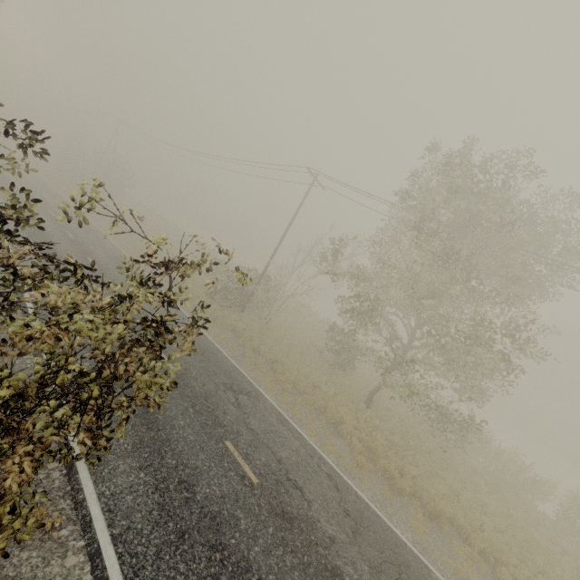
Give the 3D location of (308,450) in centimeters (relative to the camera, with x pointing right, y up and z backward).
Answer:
(66, -575, -1037)

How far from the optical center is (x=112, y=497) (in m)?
5.84

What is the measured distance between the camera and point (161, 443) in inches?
297

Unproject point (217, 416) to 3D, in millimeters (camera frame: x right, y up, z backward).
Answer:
(-2404, -4165, -9555)

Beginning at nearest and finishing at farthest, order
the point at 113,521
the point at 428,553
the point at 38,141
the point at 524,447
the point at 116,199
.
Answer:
the point at 38,141, the point at 113,521, the point at 428,553, the point at 524,447, the point at 116,199

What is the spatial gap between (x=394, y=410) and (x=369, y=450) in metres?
7.12

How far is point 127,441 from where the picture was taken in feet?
23.4

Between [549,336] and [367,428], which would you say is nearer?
[367,428]

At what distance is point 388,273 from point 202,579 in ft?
36.7

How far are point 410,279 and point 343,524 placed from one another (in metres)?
8.35

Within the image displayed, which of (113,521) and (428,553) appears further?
(428,553)

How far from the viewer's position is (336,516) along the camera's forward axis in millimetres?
8102

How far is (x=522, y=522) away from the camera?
1312 cm

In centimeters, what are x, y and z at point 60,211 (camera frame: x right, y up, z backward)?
(-1936, 661, -2444)

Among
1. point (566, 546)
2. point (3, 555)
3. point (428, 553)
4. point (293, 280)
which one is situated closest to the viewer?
point (3, 555)

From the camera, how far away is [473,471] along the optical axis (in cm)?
1631

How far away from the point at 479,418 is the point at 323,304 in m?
33.8

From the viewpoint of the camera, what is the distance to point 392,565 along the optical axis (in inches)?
296

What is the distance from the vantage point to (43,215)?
21.1 meters

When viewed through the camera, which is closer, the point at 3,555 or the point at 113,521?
the point at 3,555

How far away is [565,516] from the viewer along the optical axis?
15297mm

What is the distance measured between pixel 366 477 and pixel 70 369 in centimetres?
1081
